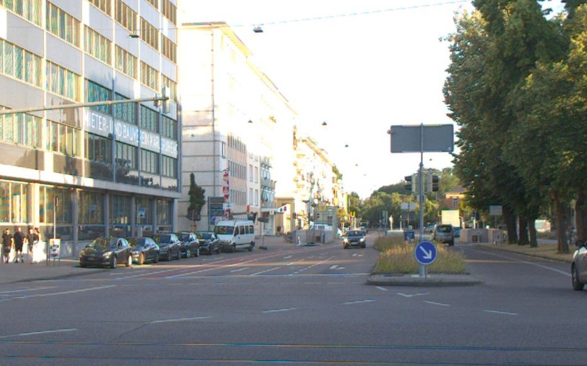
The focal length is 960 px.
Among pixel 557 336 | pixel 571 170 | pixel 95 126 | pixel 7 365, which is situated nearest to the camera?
pixel 7 365

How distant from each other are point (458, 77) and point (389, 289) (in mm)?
51481

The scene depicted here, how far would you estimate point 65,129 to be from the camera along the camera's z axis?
58.3m

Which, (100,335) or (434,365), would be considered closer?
(434,365)

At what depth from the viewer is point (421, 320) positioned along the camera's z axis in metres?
15.2

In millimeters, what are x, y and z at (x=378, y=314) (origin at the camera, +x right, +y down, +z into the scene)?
(1440, 2146, 16607)

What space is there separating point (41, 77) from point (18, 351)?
44722 millimetres

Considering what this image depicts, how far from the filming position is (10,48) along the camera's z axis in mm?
49866

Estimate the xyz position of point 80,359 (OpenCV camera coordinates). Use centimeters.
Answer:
(-244, 193, 1087)

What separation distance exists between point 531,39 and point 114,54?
2971 centimetres

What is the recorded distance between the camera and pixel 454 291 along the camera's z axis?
23.5 meters

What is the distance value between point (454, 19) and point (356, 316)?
210 ft

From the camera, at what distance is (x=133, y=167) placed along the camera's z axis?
73.2 metres

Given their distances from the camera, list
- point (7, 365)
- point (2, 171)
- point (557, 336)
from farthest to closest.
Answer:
point (2, 171)
point (557, 336)
point (7, 365)

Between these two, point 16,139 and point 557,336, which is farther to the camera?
point 16,139

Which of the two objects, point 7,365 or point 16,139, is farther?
point 16,139

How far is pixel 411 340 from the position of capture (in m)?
12.8

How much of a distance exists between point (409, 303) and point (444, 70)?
181 ft

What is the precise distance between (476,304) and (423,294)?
3844 mm

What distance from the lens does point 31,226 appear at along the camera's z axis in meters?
49.3

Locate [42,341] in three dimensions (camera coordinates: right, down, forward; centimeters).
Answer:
(-340, 205, 1280)

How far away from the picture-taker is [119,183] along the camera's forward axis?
2677 inches

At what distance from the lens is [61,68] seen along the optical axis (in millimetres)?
57491
